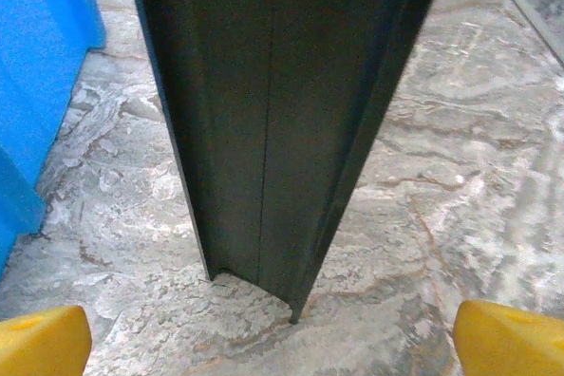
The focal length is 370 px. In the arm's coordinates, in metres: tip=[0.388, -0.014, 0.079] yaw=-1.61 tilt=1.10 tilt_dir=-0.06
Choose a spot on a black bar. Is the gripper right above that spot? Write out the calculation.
Black bar: pixel (277, 115)
Spot straight below the gripper: (267, 372)
Offset right in the image ≈ 0.000 m
Offset up in the image ≈ 0.026 m
Image right, in the arm's axes = (cos(yaw), sin(yaw)) = (cos(-1.61), sin(-1.61)) = (-0.039, -0.999)
Image up, in the arm's axes = (-sin(yaw), cos(yaw)) = (0.999, -0.039)
Move = offset right × image right + offset up × image up = 0.000 × (-0.039, -0.999) + 0.026 × (0.999, -0.039) = (0.026, -0.001) m
Goal = tip + move = (0.388, -0.014) + (0.026, -0.001) = (0.414, -0.015) m
Length of the move = √(0.026² + (-0.001)²) = 0.026 m
Lined up (within 0.02 m)? 0.026 ≥ 0.02, so no
